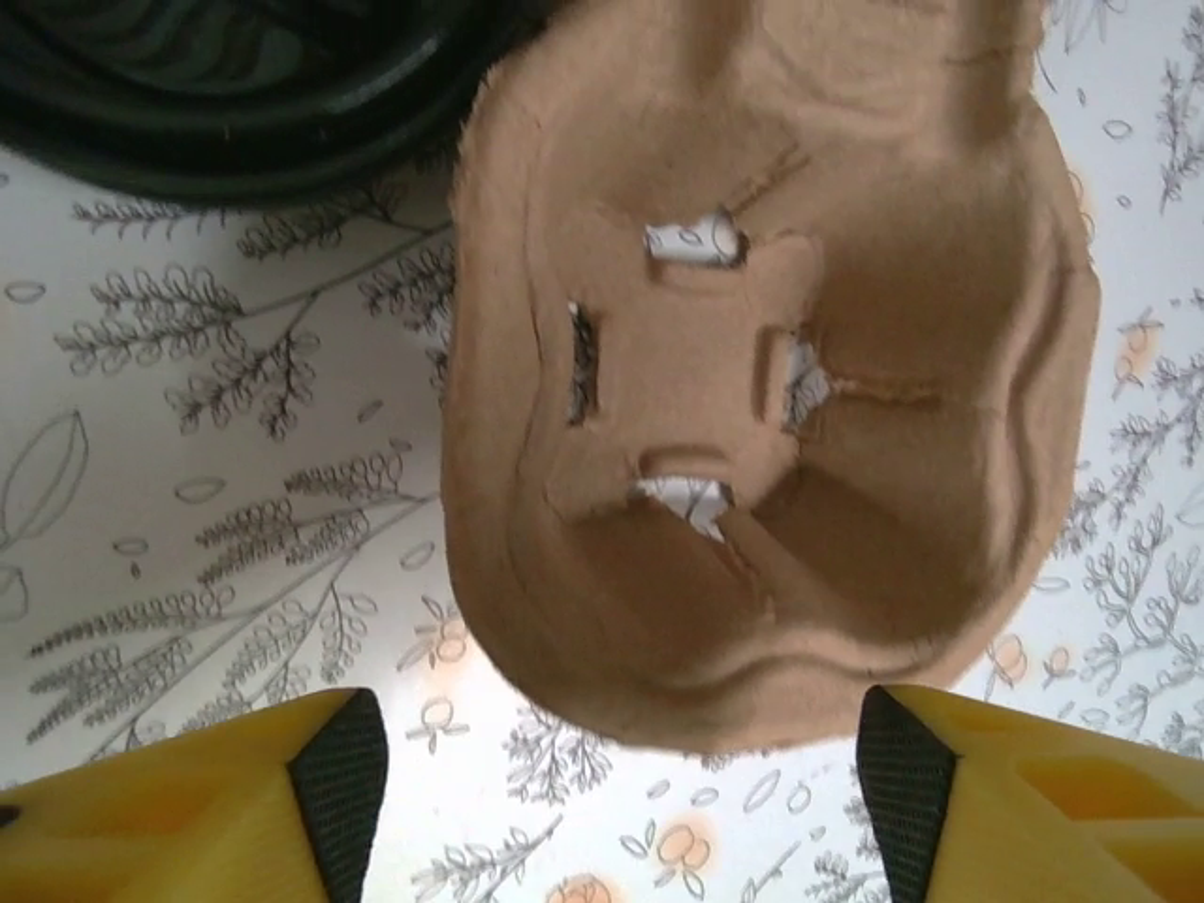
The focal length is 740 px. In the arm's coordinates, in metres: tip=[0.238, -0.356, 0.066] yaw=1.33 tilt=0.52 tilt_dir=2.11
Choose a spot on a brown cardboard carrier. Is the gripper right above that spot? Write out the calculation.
Brown cardboard carrier: pixel (875, 142)
Where the gripper would land: (598, 694)
Offset right in the image ~ 0.049 m
Offset up in the image ~ 0.081 m
Image right, in the arm's axes = (cos(yaw), sin(yaw)) = (cos(1.33), sin(1.33)) = (0.238, 0.971)
Image up, in the arm's axes = (-sin(yaw), cos(yaw)) = (-0.971, 0.238)
Move = offset right * image right + offset up * image up = 0.049 * (0.238, 0.971) + 0.081 * (-0.971, 0.238) = (-0.067, 0.067) m
Target = tip + move = (0.238, -0.356) + (-0.067, 0.067) = (0.171, -0.289) m
Length of the move = sqrt((-0.067)**2 + 0.067**2) = 0.095 m
Lined up (within 0.02 m)? 0.095 >= 0.02, so no
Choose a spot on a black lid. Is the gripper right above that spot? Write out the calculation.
Black lid: pixel (185, 102)
Where the gripper would land: (598, 694)
Offset right in the image ~ -0.049 m
Offset up in the image ~ 0.084 m
Image right, in the arm's axes = (cos(yaw), sin(yaw)) = (cos(1.33), sin(1.33)) = (0.238, 0.971)
Image up, in the arm's axes = (-sin(yaw), cos(yaw)) = (-0.971, 0.238)
Move = offset right * image right + offset up * image up = -0.049 * (0.238, 0.971) + 0.084 * (-0.971, 0.238) = (-0.093, -0.028) m
Target = tip + move = (0.238, -0.356) + (-0.093, -0.028) = (0.145, -0.384) m
Length of the move = sqrt((-0.093)**2 + (-0.028)**2) = 0.097 m
Lined up (within 0.02 m)? 0.097 >= 0.02, so no
